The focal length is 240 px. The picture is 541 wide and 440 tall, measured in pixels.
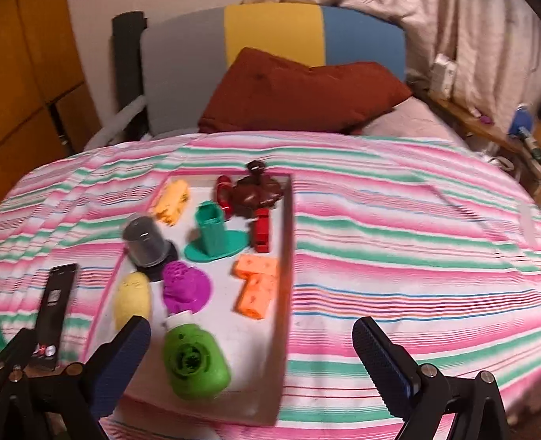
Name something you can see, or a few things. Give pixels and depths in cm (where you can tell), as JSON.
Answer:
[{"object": "knob", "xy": [257, 191], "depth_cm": 29.2}, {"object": "round socket", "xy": [196, 365], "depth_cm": 15.4}, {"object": "pale orange block", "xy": [173, 199], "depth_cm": 30.1}, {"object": "red block", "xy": [262, 229], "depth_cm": 25.7}, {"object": "shallow white tray", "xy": [284, 286]}]

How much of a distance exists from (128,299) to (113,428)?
0.139 metres

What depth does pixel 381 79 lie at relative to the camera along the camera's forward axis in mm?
536

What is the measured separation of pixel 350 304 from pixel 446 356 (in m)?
0.136

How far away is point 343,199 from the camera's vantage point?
339 mm

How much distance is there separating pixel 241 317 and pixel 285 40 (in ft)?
3.155

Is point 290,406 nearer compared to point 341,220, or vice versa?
point 290,406

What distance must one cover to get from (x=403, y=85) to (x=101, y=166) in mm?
815

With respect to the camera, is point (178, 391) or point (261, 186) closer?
point (178, 391)

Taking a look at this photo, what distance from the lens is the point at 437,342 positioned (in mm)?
194

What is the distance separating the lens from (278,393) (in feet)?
0.516

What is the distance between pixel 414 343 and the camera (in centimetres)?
19.6

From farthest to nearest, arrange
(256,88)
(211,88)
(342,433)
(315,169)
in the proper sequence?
(211,88)
(256,88)
(315,169)
(342,433)

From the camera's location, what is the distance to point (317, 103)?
0.526 m

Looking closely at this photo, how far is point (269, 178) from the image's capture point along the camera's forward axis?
30.9 centimetres

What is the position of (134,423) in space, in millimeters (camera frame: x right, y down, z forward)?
(-122, 183, 136)

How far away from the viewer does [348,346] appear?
0.651 feet

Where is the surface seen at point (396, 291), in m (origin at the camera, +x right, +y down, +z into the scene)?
(0.144, 0.077, 0.239)
